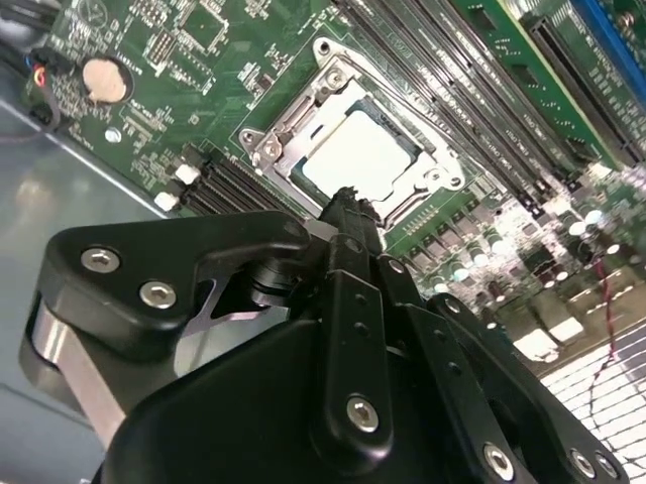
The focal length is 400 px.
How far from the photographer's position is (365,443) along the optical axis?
0.058 metres

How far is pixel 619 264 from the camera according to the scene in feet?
0.718

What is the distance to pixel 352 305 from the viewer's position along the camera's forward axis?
0.089 m

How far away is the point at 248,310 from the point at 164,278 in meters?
0.037

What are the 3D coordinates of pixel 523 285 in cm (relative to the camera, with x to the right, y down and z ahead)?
(12.3, 2.8, 24.3)

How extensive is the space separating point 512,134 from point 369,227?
103mm

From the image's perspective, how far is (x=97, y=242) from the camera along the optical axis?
0.073 m

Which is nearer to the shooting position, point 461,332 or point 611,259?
point 461,332

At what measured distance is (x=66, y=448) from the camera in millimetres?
263

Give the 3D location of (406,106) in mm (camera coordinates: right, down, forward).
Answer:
(40, -63, 189)

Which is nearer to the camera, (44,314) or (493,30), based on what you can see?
(44,314)

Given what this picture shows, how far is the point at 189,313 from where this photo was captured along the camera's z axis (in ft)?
0.232

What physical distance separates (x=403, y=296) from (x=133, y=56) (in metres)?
0.165

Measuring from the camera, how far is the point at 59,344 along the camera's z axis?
70mm

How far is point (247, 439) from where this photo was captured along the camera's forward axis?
5.8 cm

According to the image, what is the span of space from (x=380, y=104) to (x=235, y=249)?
12.3cm

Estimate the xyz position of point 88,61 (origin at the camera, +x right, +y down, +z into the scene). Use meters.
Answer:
(-0.108, -0.083, 0.184)

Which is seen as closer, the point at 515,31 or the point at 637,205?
the point at 515,31

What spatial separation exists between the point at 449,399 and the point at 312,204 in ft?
0.504

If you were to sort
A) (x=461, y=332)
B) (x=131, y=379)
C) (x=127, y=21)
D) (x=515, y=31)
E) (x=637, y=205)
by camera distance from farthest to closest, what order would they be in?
(x=637, y=205)
(x=127, y=21)
(x=515, y=31)
(x=461, y=332)
(x=131, y=379)

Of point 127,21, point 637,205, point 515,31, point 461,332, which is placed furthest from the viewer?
point 637,205

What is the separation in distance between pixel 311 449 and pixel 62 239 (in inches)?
2.17

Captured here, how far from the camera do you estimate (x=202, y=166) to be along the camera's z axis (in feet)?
0.647
